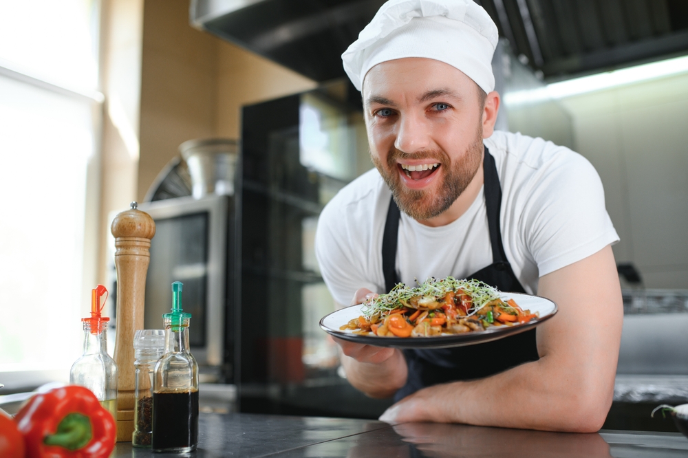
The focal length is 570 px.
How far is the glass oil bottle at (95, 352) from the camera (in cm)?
79.8
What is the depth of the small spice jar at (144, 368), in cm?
80.6
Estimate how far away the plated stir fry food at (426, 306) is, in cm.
89.8
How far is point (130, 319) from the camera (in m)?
0.862
